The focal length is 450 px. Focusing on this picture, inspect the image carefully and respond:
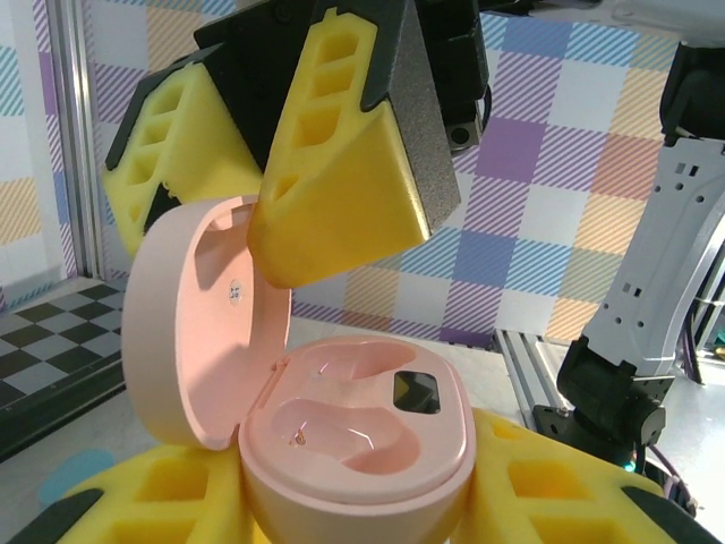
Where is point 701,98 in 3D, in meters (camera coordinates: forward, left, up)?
(0.335, -0.263, 0.133)

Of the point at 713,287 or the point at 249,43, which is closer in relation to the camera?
the point at 249,43

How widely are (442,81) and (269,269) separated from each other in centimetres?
8.7

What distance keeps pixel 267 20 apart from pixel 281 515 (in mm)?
128

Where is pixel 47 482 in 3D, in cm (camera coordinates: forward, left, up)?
(35.2, 24.7, -16.7)

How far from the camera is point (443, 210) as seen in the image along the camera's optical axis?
0.107 metres

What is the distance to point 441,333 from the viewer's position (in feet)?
2.571

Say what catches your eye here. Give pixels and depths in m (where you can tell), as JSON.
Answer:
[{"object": "pink case", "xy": [356, 447], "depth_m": 0.079}, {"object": "lid", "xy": [181, 330]}]

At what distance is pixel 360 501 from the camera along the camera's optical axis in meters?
0.067

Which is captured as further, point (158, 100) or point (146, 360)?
point (158, 100)

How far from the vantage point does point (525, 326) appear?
2.495 ft

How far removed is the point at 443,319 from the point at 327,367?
69.6 cm

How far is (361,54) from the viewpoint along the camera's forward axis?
3.60 inches

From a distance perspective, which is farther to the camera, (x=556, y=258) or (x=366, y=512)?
(x=556, y=258)

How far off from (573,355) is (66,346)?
0.538m

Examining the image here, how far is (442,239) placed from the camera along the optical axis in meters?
0.727

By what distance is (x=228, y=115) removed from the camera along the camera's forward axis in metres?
0.131

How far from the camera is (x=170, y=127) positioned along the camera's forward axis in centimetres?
11.4
